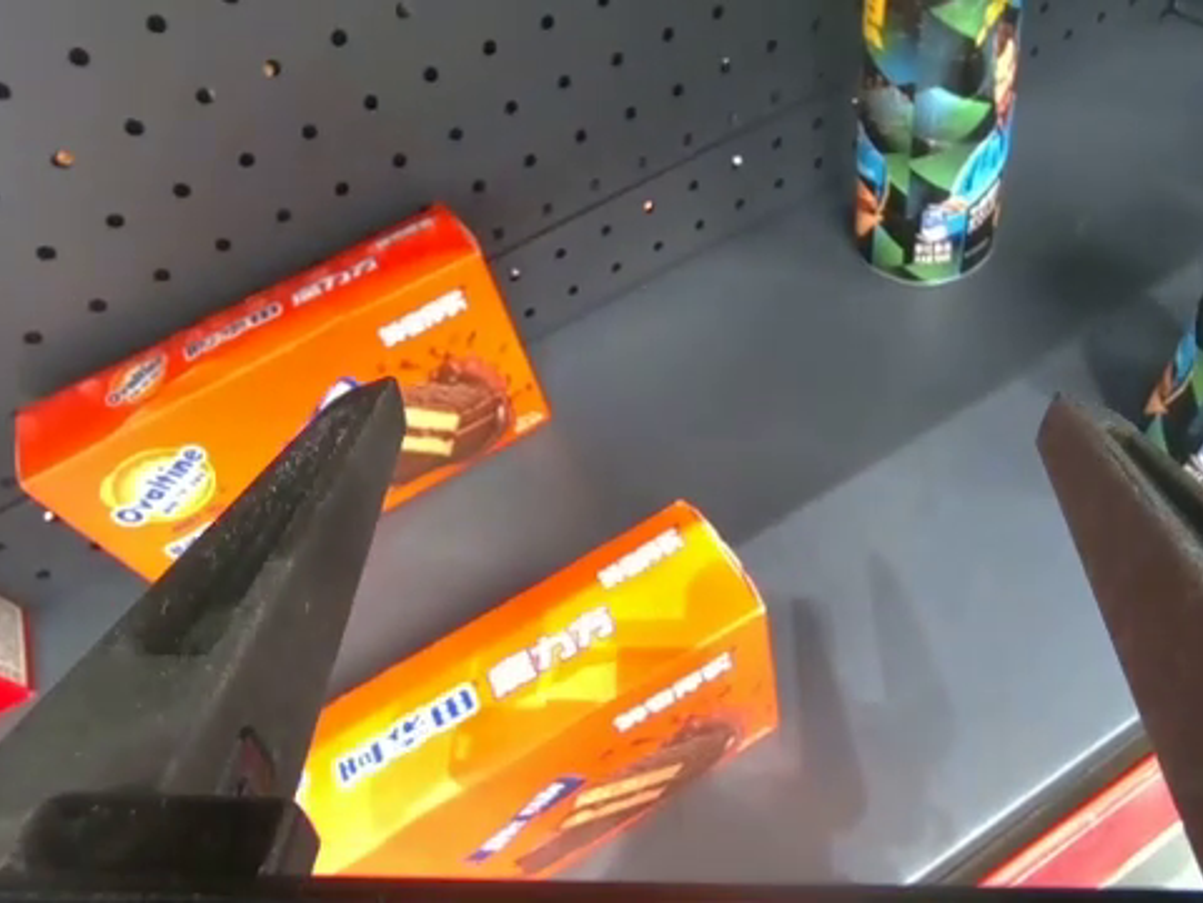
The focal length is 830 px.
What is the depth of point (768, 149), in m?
0.398
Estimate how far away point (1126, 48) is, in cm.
47.6
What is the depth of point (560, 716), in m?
0.190
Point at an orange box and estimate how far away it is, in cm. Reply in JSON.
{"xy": [146, 442], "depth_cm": 27.8}
